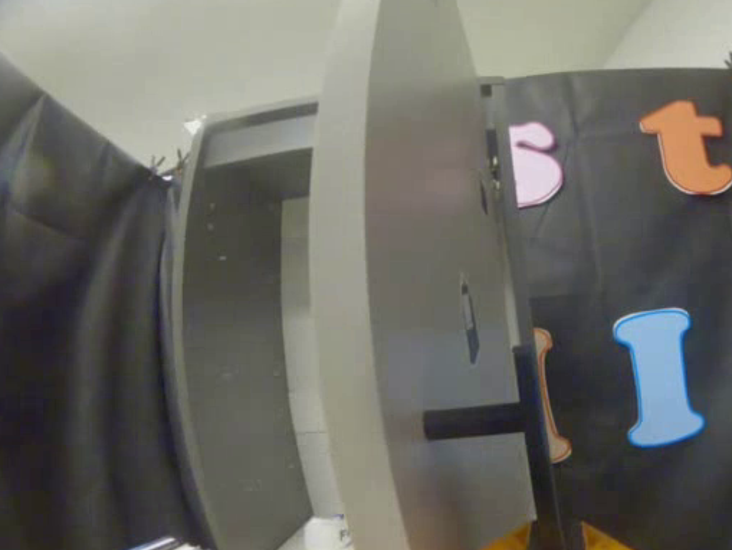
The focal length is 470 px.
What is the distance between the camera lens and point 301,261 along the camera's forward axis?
0.827 m

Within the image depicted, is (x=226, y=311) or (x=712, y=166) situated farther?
(x=712, y=166)

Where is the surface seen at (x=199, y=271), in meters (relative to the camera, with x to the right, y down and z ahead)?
(-0.210, -0.011, 0.559)

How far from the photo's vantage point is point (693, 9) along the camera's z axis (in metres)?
1.133

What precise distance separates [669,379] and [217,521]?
0.807 meters

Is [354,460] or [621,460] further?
[621,460]

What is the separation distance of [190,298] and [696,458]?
3.031 ft

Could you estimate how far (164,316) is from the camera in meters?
1.222

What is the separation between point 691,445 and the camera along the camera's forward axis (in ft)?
2.264

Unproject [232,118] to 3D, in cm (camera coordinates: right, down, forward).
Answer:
(-19.4, -22.9, 57.5)

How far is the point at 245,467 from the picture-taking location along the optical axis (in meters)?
0.555

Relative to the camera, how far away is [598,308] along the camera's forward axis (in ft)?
2.595

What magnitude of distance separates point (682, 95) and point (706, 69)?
13.4 centimetres

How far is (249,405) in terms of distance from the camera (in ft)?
2.031

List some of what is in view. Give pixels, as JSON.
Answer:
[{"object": "cabinet door", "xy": [406, 275]}]

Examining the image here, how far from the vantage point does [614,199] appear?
816mm

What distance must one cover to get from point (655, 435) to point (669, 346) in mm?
207

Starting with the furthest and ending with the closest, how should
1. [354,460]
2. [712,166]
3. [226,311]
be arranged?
[712,166] → [226,311] → [354,460]
